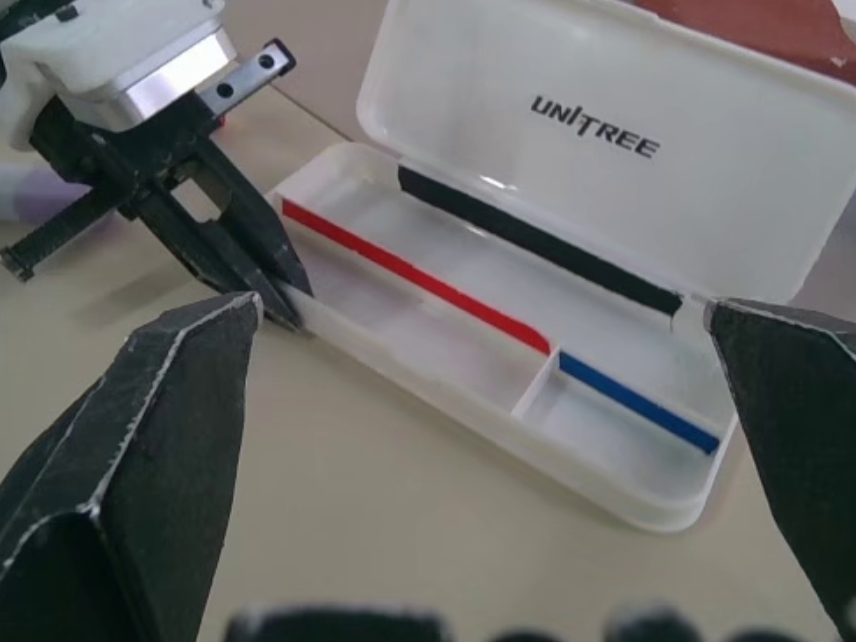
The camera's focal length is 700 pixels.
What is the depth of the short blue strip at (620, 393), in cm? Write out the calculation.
Real size ≈ 5.9 cm
Opposite edges: (560, 359), (716, 448)
Apparent size = √((716 - 560)² + (448 - 359)²) = 180 px
Depth = focal length · real size / apparent size = 700 · 5.9 / 180 = 22.9 cm
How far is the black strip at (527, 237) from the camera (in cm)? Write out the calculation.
Real size ≈ 13.1 cm
Opposite edges: (398, 176), (677, 308)
Apparent size = √((677 - 398)² + (308 - 176)²) = 309 px
Depth = focal length · real size / apparent size = 700 · 13.1 / 309 = 29.7 cm
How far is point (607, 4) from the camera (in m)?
0.262
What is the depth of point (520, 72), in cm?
28.1
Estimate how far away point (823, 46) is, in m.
0.410
